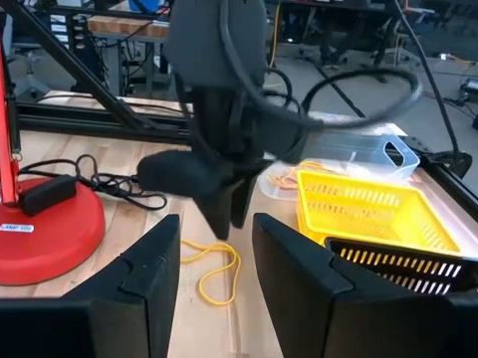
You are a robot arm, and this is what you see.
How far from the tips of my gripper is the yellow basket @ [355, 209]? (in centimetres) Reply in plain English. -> Measured from the fingertips, the yellow basket @ [355, 209] is 36.4 centimeters away.
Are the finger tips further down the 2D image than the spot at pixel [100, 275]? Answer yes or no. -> No.
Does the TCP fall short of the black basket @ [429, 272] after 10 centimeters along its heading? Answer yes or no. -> Yes.
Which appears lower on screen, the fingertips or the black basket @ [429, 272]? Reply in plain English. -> In the frame, the black basket @ [429, 272] appears lower than the fingertips.
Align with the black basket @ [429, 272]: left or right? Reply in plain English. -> Relative to the end effector, the black basket @ [429, 272] falls on the right.
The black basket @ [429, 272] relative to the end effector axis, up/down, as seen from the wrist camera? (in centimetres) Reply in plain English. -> In the eye-in-hand camera, the up/down gap between the gripper's aim and the black basket @ [429, 272] is 14.7 centimeters down.
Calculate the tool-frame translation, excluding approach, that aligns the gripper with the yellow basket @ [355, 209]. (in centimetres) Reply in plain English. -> The in-plane displacement from the gripper axis to the yellow basket @ [355, 209] amounts to 19.8 centimeters right and 13.0 centimeters down.
